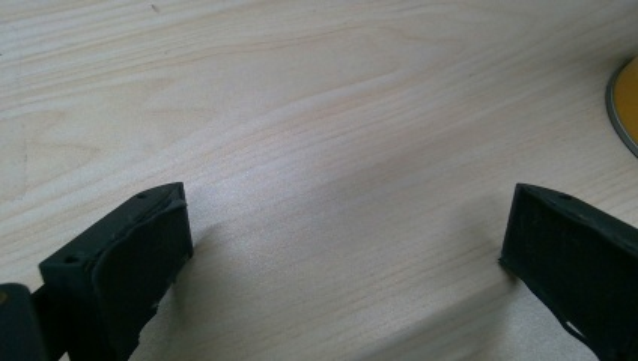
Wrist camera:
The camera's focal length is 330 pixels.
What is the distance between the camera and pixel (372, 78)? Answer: I'd estimate 12.9 cm.
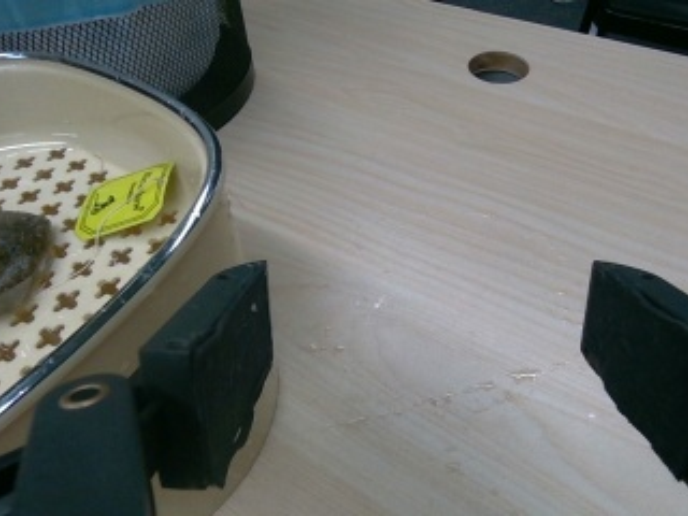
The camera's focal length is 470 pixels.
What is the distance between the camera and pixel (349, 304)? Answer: I'd estimate 25.1 cm.
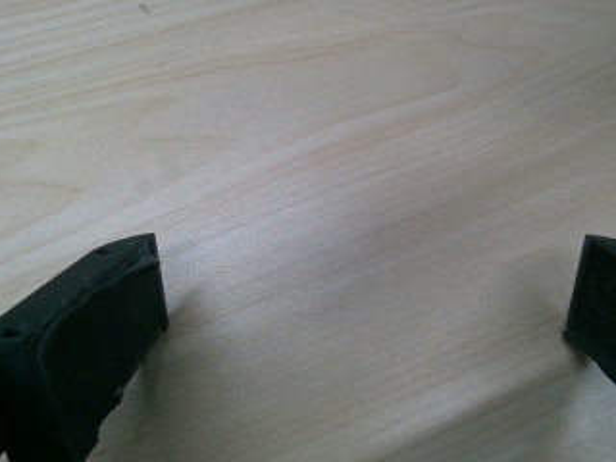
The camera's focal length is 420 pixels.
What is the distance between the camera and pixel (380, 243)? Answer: I'd estimate 10.7 cm.
